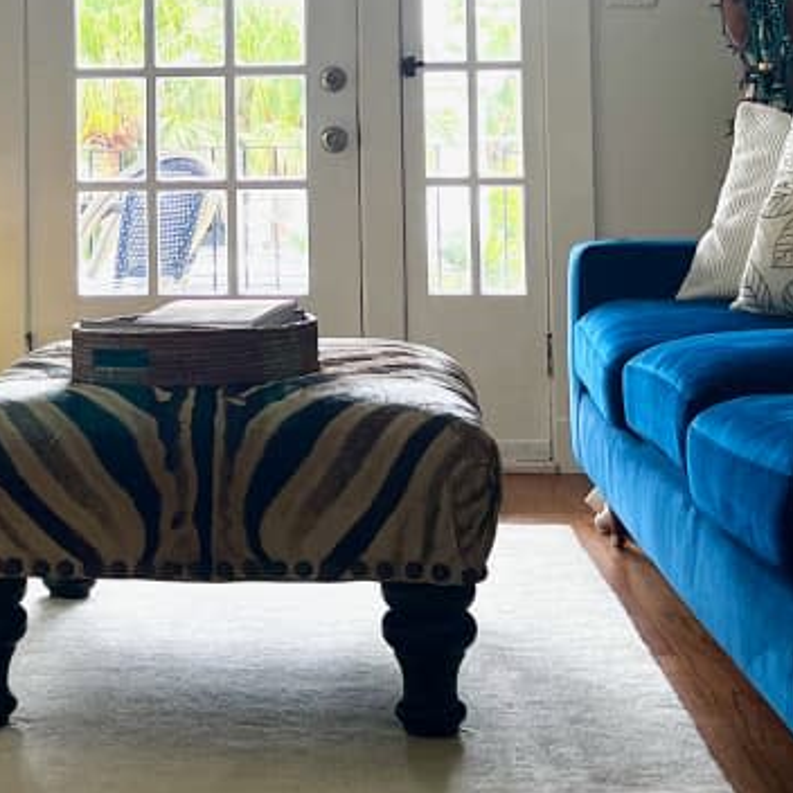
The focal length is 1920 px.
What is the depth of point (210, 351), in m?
2.697
